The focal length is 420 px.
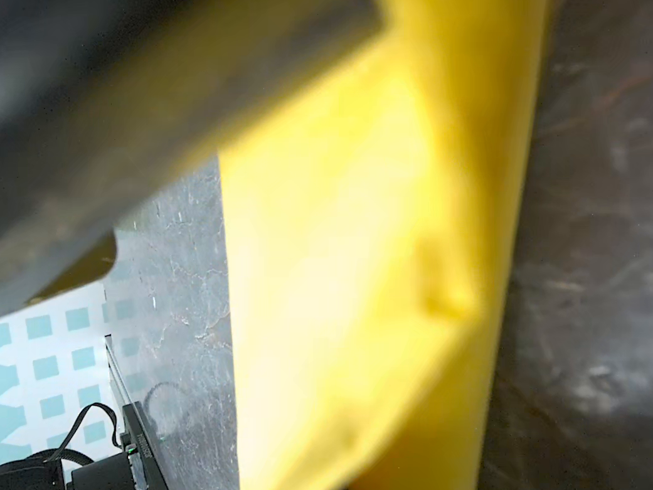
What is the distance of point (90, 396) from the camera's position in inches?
25.75

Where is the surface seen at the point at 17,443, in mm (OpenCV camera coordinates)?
(-456, 276, 606)

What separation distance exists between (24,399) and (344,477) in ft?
2.335

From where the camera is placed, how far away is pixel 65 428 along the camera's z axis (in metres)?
0.640

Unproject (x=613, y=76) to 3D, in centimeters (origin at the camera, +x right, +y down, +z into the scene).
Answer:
(3.2, -1.8, 4.9)

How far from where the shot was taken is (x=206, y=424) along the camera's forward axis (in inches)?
8.47

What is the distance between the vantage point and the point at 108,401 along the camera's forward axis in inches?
26.15

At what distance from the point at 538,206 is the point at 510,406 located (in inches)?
1.14

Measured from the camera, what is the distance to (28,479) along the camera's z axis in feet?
1.106

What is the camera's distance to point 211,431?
20.8cm

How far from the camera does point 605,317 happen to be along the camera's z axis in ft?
0.172

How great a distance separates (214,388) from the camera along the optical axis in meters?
0.193

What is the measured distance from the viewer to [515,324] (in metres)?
0.062

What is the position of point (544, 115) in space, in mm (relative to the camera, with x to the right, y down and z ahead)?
(28, -16, 56)

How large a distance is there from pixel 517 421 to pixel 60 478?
0.418 m
